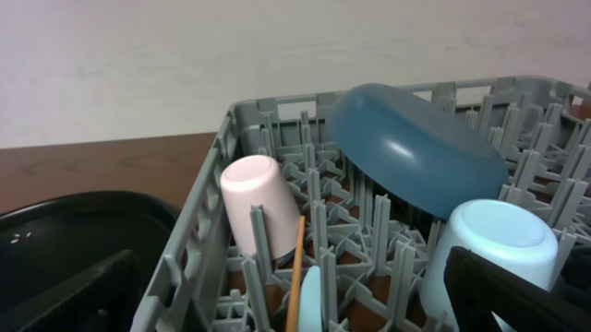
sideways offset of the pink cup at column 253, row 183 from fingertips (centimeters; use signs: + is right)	-4
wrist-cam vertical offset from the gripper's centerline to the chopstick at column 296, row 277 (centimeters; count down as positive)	12
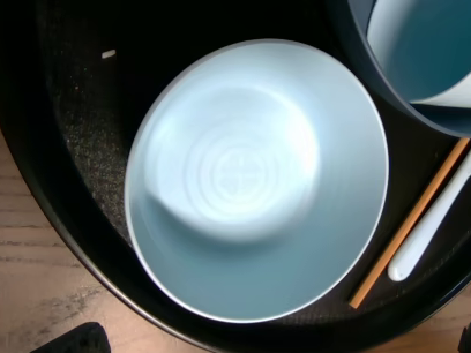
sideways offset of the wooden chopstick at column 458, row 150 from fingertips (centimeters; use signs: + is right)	12
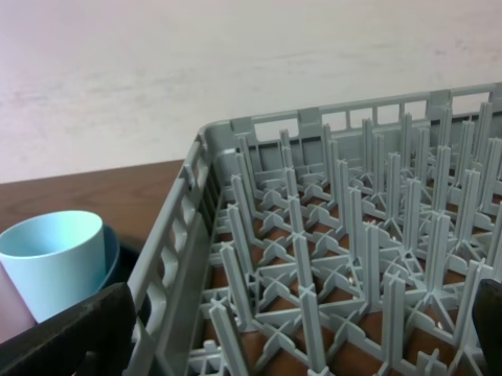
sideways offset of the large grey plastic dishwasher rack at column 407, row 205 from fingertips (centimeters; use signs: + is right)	10
